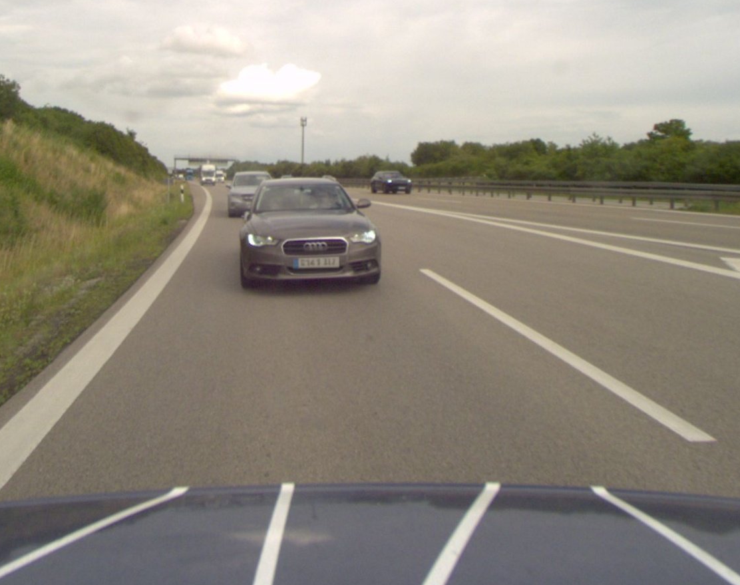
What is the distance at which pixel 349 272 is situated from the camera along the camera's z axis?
7.54 meters

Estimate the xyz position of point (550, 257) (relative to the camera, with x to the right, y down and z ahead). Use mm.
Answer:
(3175, -713, 11720)

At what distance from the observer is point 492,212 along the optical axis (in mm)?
23183

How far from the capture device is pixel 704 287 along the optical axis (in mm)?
8945

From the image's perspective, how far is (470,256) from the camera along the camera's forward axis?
39.0 feet

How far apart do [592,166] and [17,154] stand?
2022 inches

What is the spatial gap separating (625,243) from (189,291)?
30.4 ft

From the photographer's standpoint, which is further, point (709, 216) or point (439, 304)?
point (709, 216)

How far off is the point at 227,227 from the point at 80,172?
1752 centimetres

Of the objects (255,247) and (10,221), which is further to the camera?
(10,221)

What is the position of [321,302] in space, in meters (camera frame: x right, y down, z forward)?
(-0.69, 0.10, 7.85)

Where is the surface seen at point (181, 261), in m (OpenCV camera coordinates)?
(-3.66, -0.57, 11.21)

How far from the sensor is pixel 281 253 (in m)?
7.35

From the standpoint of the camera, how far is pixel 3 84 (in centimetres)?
4706

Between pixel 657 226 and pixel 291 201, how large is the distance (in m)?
12.2

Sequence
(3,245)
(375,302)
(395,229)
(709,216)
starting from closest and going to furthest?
(375,302) < (3,245) < (395,229) < (709,216)

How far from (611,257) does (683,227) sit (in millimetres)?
6901

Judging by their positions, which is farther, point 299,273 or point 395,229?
point 395,229

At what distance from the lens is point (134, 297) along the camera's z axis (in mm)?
8200

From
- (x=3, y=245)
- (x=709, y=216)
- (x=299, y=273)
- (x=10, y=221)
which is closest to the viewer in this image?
(x=299, y=273)

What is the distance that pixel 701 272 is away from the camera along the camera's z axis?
10.1 m

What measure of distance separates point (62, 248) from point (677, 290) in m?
13.6

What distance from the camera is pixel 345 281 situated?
7.59m
